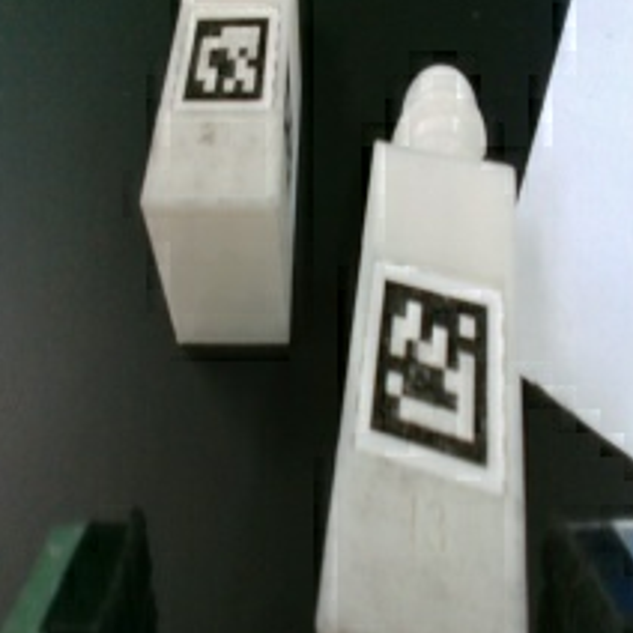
Is pixel (13, 183) farther from the camera than pixel (186, 479)?
Yes
